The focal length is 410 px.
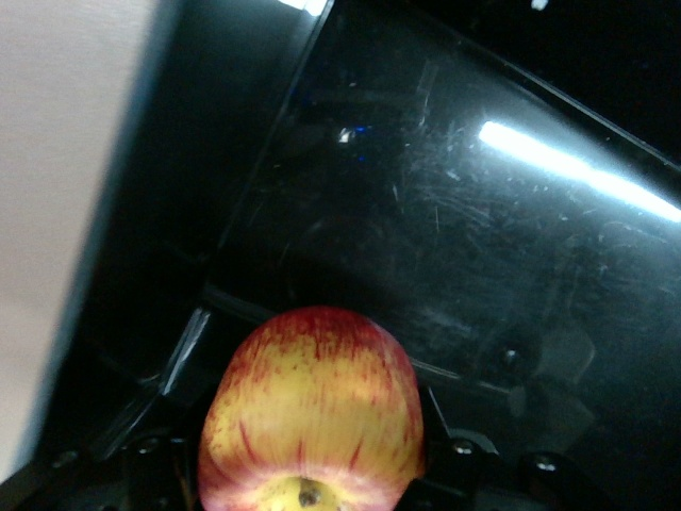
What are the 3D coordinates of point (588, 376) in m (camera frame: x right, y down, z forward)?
(0.121, 0.057, 0.202)

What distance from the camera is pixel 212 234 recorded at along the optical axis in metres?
0.19

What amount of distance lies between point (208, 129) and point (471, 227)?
0.394ft

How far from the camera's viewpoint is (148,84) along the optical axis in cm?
16.8

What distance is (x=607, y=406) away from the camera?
0.21 metres

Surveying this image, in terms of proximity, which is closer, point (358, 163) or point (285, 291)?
point (358, 163)

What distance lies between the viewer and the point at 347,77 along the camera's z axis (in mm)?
162

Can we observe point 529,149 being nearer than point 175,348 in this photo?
Yes

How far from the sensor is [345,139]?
170mm

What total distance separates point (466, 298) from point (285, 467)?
4.66 inches

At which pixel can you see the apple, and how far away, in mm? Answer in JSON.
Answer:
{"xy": [311, 410], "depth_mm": 105}

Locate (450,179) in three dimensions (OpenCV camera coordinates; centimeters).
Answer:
(4.5, -3.4, 17.3)

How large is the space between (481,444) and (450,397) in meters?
0.03

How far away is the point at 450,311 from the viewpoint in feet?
0.64

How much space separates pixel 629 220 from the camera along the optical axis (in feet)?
0.58

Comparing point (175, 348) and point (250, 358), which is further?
point (175, 348)

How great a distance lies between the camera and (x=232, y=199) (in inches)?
7.12

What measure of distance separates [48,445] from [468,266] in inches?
7.85
